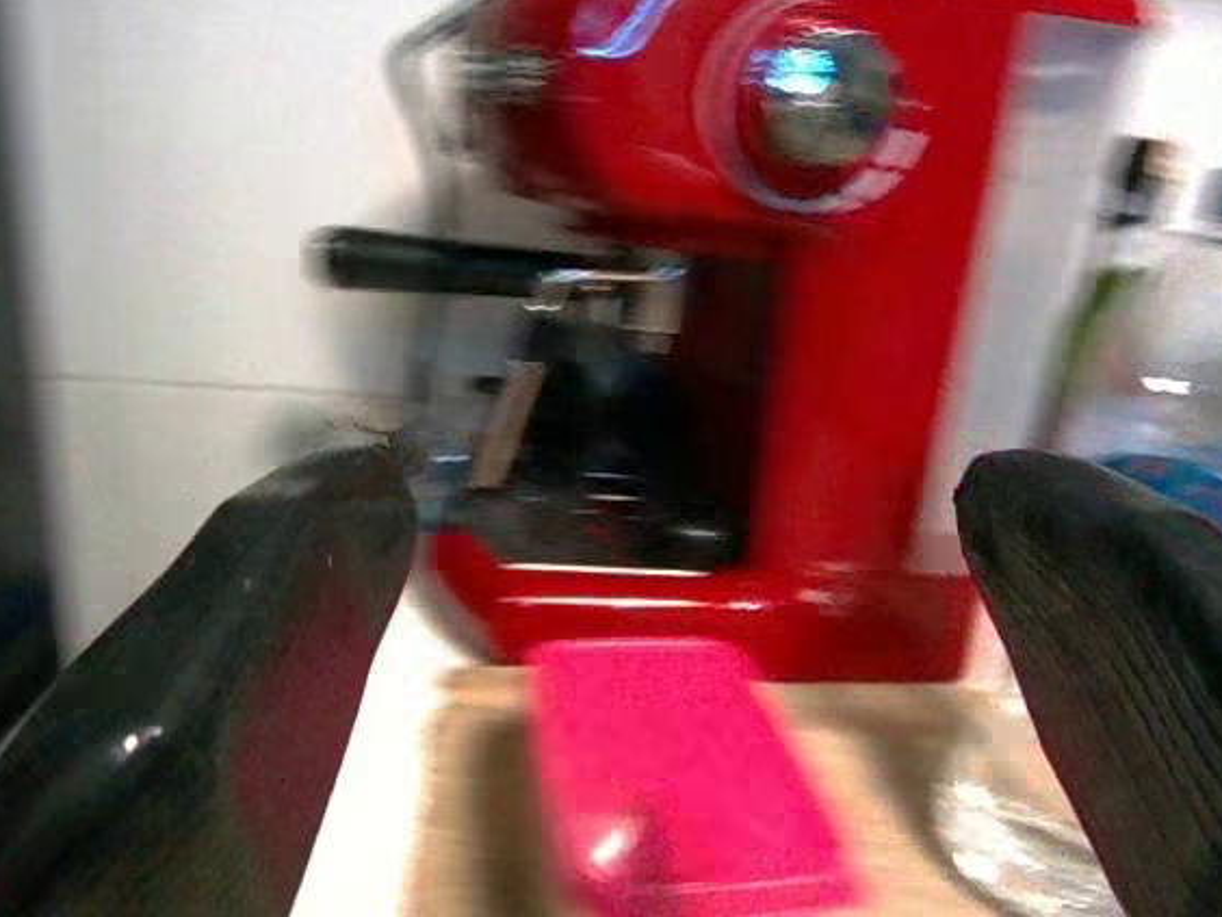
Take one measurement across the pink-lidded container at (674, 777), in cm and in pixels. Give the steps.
Real size ≈ 6.0 cm
Opposite edges: (541, 783), (803, 772)
Size in pixels = √((803 - 541)² + (783 - 772)²) = 262 px
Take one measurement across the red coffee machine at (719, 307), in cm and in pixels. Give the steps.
Real size ≈ 29.3 cm
Opposite edges: (325, 232), (1043, 369)
Size in pixels = √((1043 - 325)² + (369 - 232)²) = 731 px
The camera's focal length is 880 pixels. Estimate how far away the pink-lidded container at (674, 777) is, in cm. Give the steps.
Depth = focal length · real size / size in pixels = 880 · 6.0 / 262 = 20.2 cm
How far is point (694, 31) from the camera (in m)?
0.26
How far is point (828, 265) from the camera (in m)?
0.30
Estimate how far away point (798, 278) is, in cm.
30.6
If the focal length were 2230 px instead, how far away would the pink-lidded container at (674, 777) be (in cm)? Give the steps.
Depth = focal length · real size / size in pixels = 2230 · 6.0 / 262 = 51.1 cm
